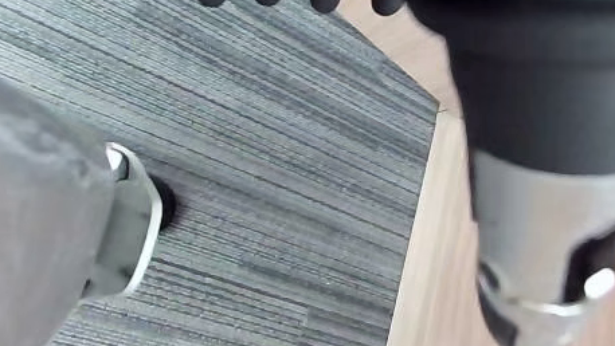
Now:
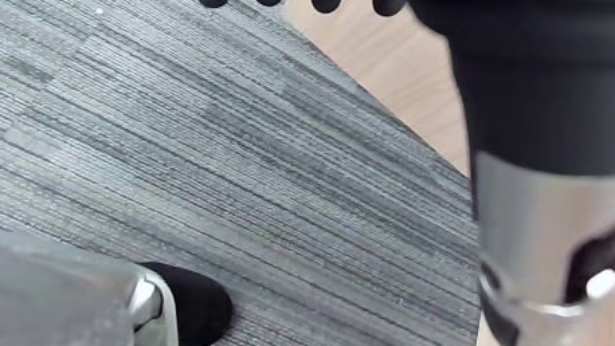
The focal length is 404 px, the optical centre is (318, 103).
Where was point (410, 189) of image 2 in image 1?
[356, 90]
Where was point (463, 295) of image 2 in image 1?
[403, 184]
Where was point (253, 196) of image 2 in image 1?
[194, 96]
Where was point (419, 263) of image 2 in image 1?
[363, 157]
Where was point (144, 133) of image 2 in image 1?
[70, 31]
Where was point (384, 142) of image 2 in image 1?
[331, 44]
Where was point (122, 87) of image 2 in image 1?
out of view
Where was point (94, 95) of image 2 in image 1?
out of view
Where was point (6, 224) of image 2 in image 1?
out of view
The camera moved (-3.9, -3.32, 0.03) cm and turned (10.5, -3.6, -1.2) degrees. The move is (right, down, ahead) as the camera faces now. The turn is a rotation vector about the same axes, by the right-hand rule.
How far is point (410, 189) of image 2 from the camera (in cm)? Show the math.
In image 1: (356, 90)
Lens distortion: small
Corrected for the turn = (356, 90) rotated by (-10.5, 3.6, 1.2) degrees = (382, 166)
Parallax in x = 382 − 410 = -28 px
Pixels from centre = 382 − 318 = 64 px
Depth = (focal length × move right − pixels from centre × move ahead) ÷ parallax = (404 × (-3.9) − 64 × 0.03) ÷ (-28) = (-1575.6 − 1.92) ÷ (-28) = -1577.52 ÷ (-28) = 56.3 cm
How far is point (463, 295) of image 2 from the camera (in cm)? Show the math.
In image 1: (403, 184)
Lens distortion: small
Corrected for the turn = (403, 184) rotated by (-10.5, 3.6, 1.2) degrees = (433, 269)
Parallax in x = 433 − 463 = -30 px
Pixels from centre = 433 − 318 = 115 px
Depth = (focal length × move right − pixels from centre × move ahead) ÷ parallax = (404 × (-3.9) − 115 × 0.03) ÷ (-30) = (-1575.6 − 3.45) ÷ (-30) = -1579.05 ÷ (-30) = 52.6 cm
